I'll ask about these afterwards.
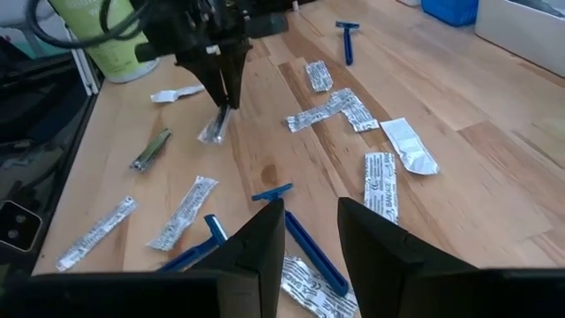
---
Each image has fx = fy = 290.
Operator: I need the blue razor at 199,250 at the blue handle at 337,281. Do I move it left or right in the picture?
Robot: Right
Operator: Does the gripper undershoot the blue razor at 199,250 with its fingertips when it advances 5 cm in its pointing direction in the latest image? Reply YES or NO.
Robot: YES
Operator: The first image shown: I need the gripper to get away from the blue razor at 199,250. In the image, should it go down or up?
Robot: Up
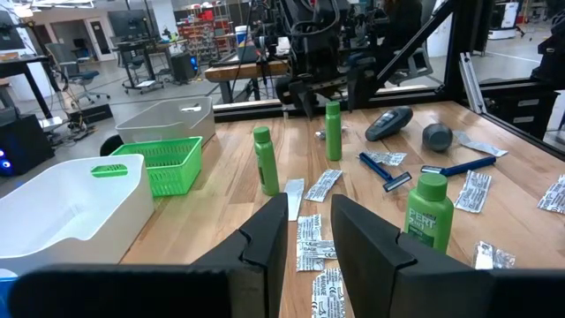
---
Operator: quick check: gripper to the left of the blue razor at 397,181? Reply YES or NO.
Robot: YES
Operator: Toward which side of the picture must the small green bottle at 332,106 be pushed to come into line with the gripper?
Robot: Left
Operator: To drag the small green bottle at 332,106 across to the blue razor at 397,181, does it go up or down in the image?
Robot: Down
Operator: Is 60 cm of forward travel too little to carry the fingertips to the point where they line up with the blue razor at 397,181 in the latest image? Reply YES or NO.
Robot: NO
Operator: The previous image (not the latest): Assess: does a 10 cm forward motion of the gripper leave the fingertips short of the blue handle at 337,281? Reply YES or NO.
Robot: NO
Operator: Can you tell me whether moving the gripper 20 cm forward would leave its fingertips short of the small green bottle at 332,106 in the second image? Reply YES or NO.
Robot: YES
